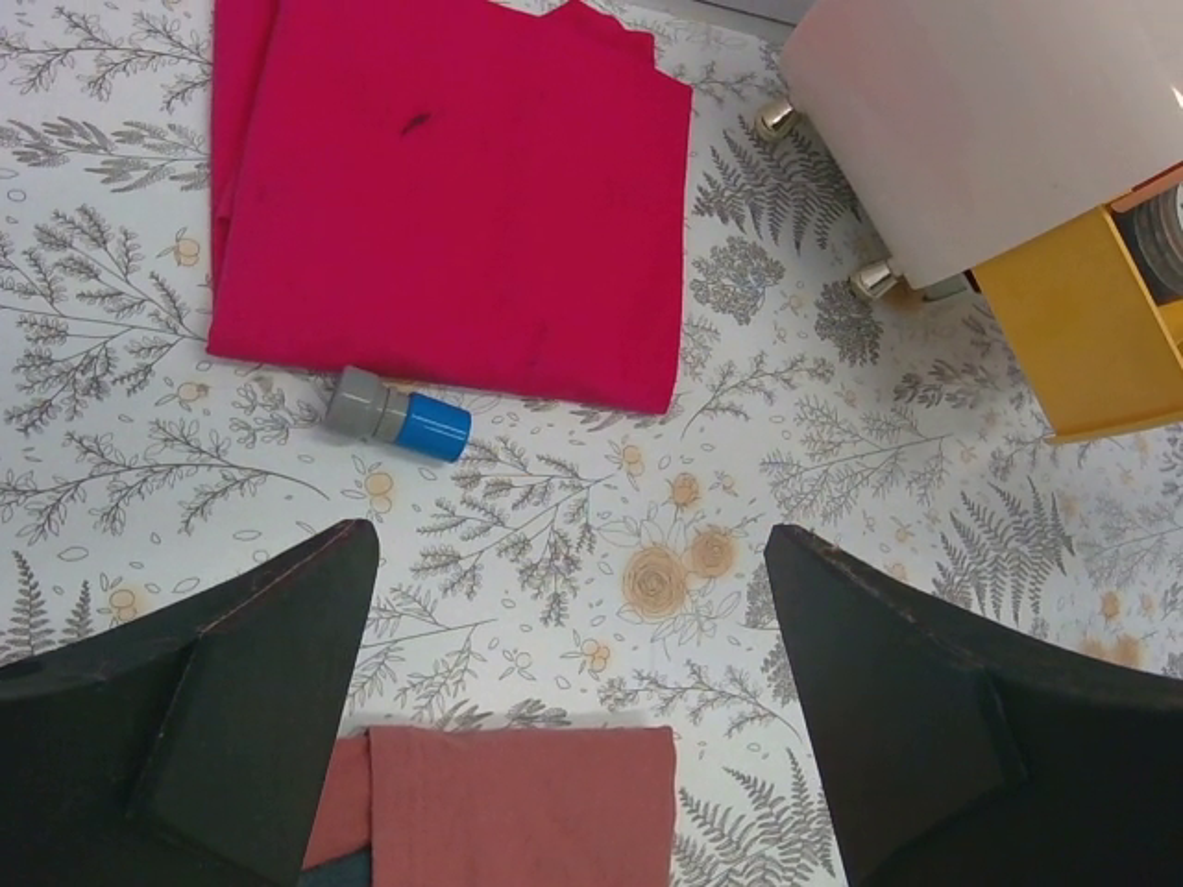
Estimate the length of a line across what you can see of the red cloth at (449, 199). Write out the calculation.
True size ~ 25.5 cm
Endpoints: (212, 188), (685, 210)
Size in pixels = sqrt((685 - 212)**2 + (210 - 188)**2) = 474 px
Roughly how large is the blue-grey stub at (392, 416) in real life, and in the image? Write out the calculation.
True size ~ 6.6 cm
Endpoints: (331, 396), (468, 441)
Size in pixels = sqrt((468 - 331)**2 + (441 - 396)**2) = 144 px
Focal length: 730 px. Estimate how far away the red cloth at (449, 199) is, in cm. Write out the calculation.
Depth = focal length * true size / size in pixels = 730 * 25.5 / 474 = 39.3 cm
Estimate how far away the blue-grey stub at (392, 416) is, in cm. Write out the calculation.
Depth = focal length * true size / size in pixels = 730 * 6.6 / 144 = 33.5 cm
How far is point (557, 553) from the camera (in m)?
0.38
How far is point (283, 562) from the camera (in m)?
0.12
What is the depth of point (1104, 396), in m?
0.37
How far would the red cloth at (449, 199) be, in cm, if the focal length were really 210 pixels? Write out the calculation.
Depth = focal length * true size / size in pixels = 210 * 25.5 / 474 = 11.3 cm
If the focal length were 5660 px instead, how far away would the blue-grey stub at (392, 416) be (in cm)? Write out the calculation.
Depth = focal length * true size / size in pixels = 5660 * 6.6 / 144 = 259.4 cm
